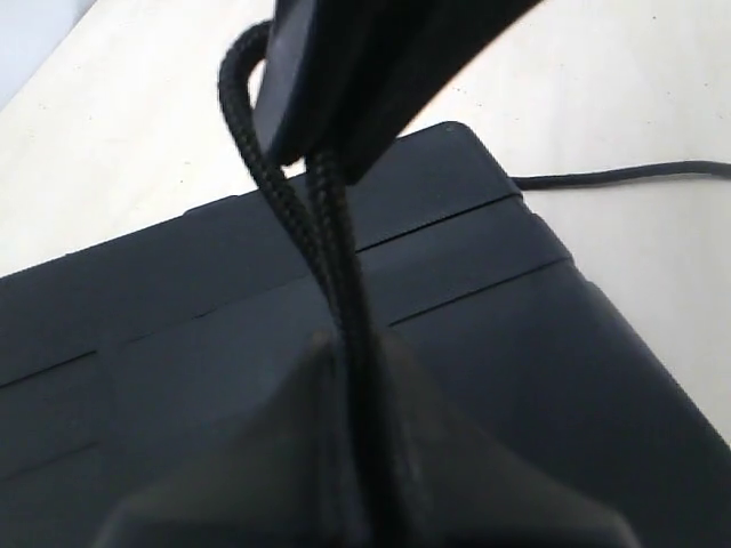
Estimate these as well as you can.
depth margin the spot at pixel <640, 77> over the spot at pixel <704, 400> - 125 mm
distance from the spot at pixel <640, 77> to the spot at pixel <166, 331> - 320 mm
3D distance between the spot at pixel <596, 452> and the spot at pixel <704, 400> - 88 mm
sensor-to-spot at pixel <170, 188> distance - 368 mm
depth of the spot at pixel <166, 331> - 223 mm
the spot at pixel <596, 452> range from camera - 178 mm
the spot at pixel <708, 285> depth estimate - 265 mm
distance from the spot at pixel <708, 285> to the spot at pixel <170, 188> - 309 mm
